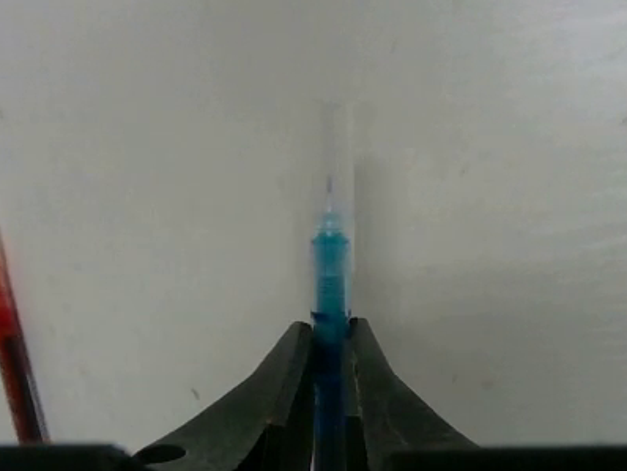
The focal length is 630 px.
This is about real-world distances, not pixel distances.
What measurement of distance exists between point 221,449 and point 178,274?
155 millimetres

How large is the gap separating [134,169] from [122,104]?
0.023 m

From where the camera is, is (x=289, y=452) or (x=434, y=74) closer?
(x=289, y=452)

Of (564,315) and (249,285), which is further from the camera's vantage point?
(249,285)

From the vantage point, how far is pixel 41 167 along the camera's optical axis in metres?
0.245

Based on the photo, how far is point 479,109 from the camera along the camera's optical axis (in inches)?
7.14

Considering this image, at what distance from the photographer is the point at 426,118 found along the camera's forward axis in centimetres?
18.8

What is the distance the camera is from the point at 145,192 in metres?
0.228

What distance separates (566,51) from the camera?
0.560ft

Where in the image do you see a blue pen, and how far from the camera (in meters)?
(328, 274), 0.200 meters

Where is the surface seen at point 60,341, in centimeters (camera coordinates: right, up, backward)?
(-9.9, -4.2, -25.0)

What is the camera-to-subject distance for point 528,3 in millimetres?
174

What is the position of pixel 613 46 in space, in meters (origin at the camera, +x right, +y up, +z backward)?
(0.082, 0.052, -0.166)

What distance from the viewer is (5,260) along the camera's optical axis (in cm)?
25.7

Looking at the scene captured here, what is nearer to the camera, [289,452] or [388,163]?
[289,452]

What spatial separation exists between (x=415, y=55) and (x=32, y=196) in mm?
157

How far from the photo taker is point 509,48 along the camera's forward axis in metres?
0.177

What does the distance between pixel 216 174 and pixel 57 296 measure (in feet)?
0.283
